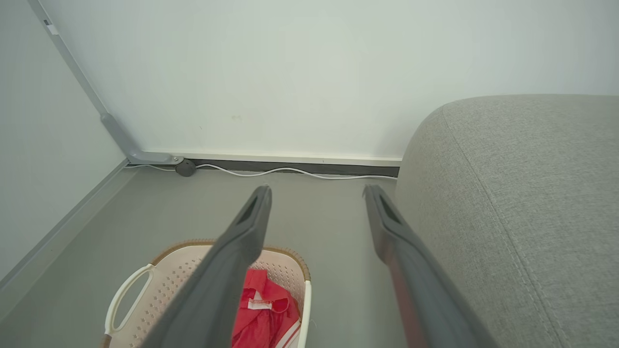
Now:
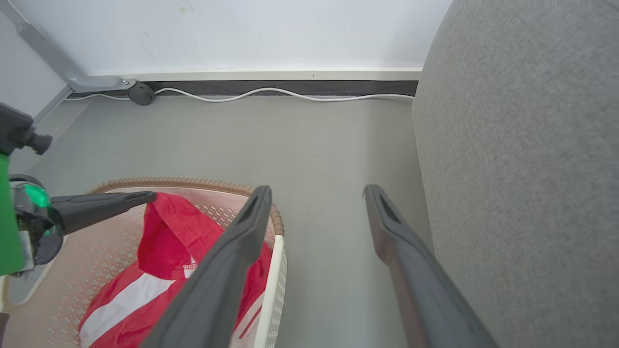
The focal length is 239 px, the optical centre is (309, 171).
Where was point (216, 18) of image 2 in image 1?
[255, 121]
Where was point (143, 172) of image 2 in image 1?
[186, 232]
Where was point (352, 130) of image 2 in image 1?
[352, 203]
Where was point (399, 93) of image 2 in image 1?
[386, 174]
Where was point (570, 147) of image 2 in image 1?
[454, 231]
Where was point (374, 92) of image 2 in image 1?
[367, 173]
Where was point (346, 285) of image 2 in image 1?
[351, 326]
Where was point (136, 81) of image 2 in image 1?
[183, 158]
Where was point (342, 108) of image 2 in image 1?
[344, 185]
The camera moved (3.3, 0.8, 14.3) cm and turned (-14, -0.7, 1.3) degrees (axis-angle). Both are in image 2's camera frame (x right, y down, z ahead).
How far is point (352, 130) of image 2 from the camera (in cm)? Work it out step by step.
Match in image 1: (352, 203)
Lens distortion: small
With the camera's turn undone = (352, 203) rotated by (14, 0.7, -1.3) degrees = (355, 143)
Shift in y = 143 − 130 = 13 px
Pixels from centre = 143 − 171 = -28 px
Depth = (focal length × move down − pixels from centre × move ahead) / shift = (239 × 0.8 − (-28) × 14.3) / 13 = (191.2 − (-400.4)) / 13 = 591.6 / 13 = 45.5 cm
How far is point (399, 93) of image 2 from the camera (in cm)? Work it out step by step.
Match in image 1: (386, 174)
Lens distortion: small
With the camera's turn undone = (386, 174) rotated by (14, 0.7, -1.3) degrees = (391, 113)
Shift in y = 113 − 93 = 20 px
Pixels from centre = 113 − 171 = -58 px
Depth = (focal length × move down − pixels from centre × move ahead) / shift = (239 × 0.8 − (-58) × 14.3) / 20 = (191.2 − (-829.4)) / 20 = 1020.6 / 20 = 51.0 cm
